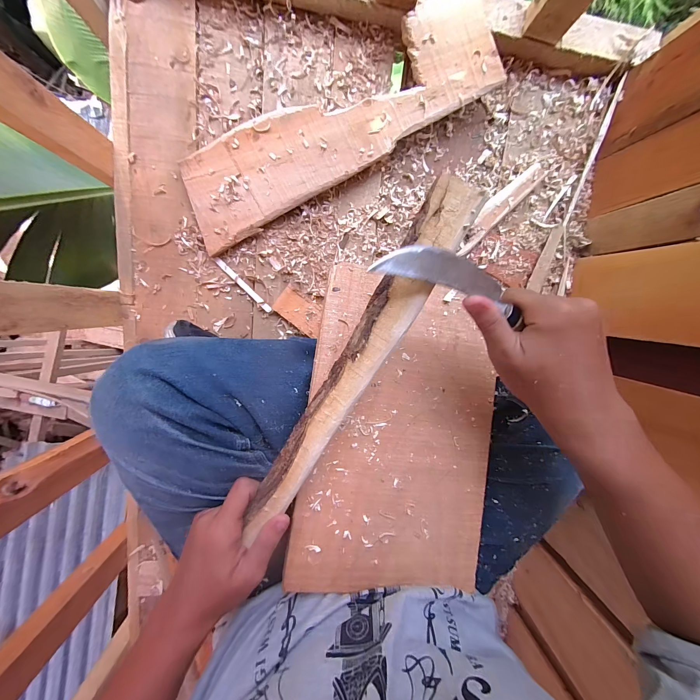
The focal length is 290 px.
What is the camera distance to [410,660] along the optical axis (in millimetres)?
236

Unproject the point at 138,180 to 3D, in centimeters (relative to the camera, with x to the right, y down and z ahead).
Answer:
(-29.4, -23.7, 40.9)

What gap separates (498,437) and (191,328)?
1.320 feet

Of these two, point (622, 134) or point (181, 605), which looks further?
point (622, 134)

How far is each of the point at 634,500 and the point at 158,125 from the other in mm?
644

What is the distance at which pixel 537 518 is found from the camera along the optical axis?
34.2cm

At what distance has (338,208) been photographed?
1.446ft

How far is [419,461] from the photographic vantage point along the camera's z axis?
306 millimetres

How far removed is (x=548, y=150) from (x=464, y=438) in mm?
461

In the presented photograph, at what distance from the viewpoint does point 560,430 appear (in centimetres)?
21.7

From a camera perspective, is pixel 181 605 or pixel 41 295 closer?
pixel 181 605

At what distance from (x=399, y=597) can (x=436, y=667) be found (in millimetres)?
49

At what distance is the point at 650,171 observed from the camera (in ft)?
1.249

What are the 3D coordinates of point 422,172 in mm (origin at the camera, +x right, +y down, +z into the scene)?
(110, -269, 446)

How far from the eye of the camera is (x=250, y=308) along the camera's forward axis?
45.7 centimetres

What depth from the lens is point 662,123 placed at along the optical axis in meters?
0.370

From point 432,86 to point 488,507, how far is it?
53.8 cm

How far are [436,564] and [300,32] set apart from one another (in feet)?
2.225

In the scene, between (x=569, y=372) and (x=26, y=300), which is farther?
(x=26, y=300)

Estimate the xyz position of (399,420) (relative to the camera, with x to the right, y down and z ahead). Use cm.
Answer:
(5.2, 7.3, 30.4)

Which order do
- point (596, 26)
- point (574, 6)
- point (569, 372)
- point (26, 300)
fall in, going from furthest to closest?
point (596, 26), point (574, 6), point (26, 300), point (569, 372)

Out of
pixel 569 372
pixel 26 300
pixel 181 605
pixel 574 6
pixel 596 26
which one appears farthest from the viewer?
pixel 596 26

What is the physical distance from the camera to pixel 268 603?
30.8cm
